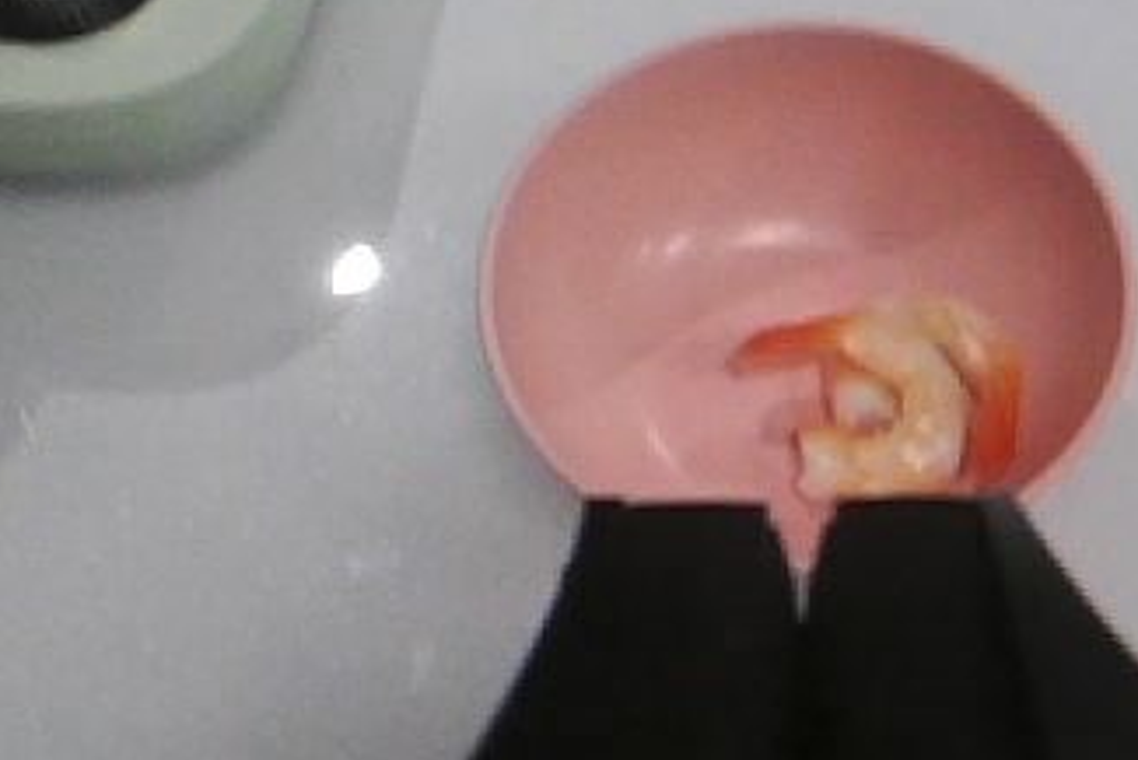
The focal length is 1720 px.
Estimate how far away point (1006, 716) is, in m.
0.093
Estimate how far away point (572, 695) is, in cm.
9.3
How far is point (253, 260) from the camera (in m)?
0.424
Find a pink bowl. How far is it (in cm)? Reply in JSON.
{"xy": [761, 176], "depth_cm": 40.9}
